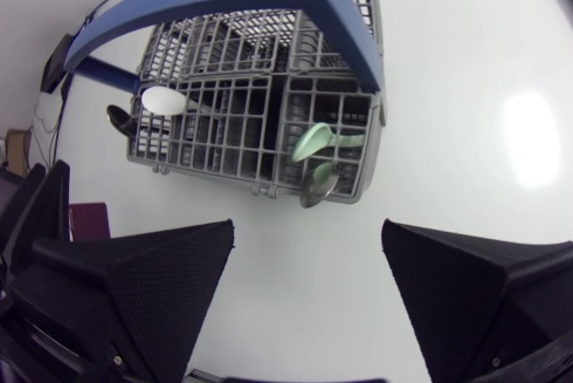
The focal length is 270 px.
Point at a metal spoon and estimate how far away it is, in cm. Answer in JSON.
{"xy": [319, 182], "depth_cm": 14.2}
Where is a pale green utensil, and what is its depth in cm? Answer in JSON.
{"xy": [317, 138], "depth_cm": 14.1}
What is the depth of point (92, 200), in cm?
42.0
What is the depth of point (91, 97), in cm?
45.0
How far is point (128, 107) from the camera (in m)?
0.388
